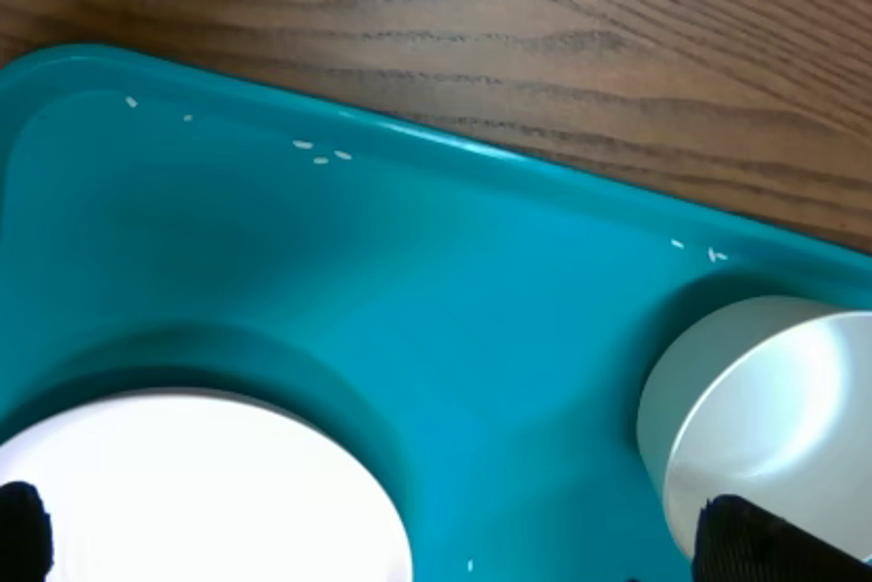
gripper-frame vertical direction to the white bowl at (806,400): down
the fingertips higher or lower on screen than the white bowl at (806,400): lower
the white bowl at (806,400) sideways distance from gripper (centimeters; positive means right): 18.6
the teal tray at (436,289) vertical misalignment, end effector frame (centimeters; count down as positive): 4.5
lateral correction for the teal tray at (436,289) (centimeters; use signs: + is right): 2.4
